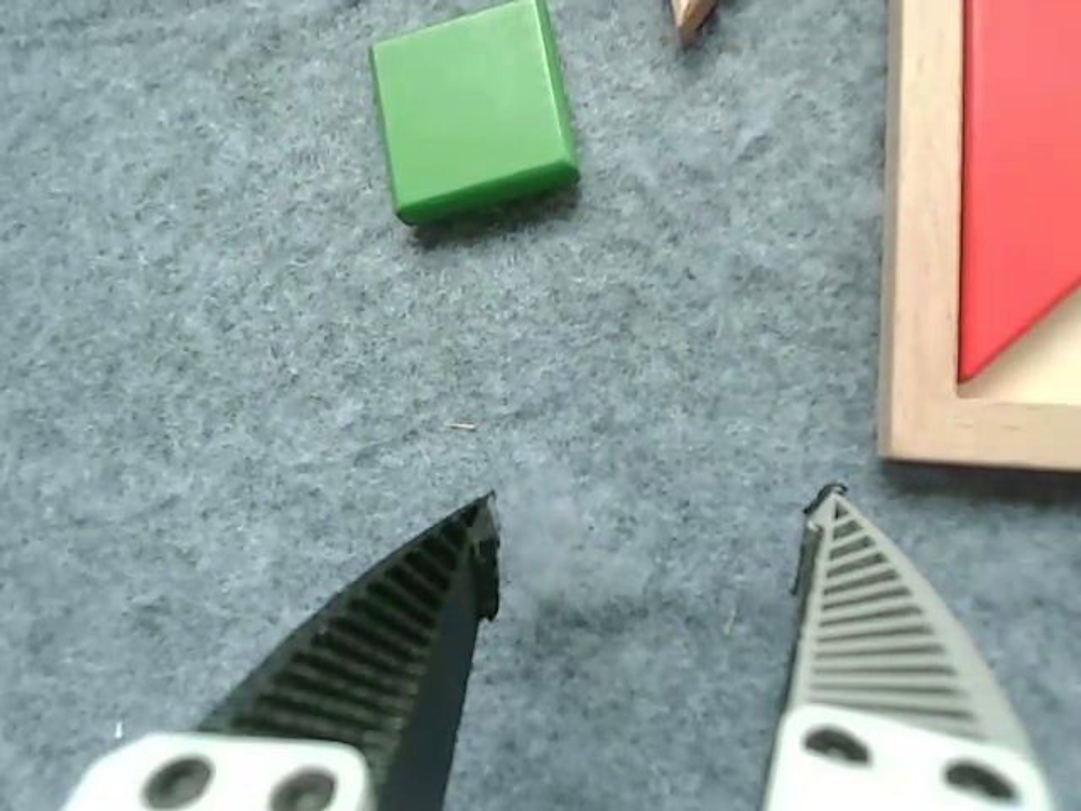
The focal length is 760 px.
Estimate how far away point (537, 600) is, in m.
0.14
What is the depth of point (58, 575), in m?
0.16
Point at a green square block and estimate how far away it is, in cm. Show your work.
Location: (473, 110)
Opposite edges: (380, 132), (565, 92)
Apparent size = √((565 − 380)² + (132 − 92)²) = 189 px
Real size ≈ 3.5 cm
Distance = focal length × real size / apparent size = 760 × 3.5 / 189 = 14.1 cm
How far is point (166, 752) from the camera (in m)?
0.07
